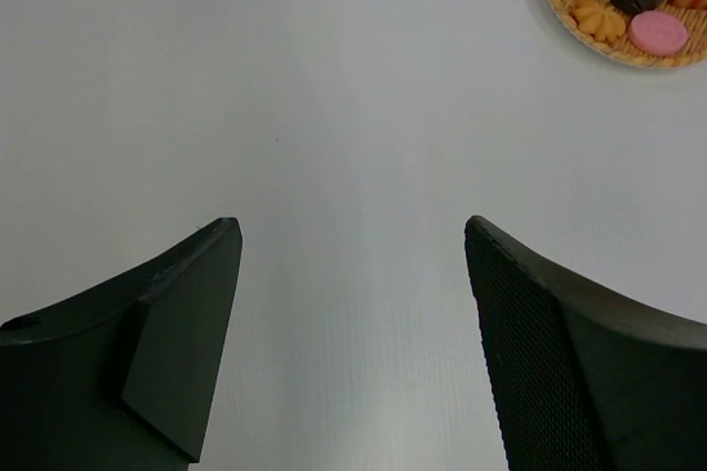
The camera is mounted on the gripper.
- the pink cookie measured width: 0.043 m
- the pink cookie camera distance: 0.406 m
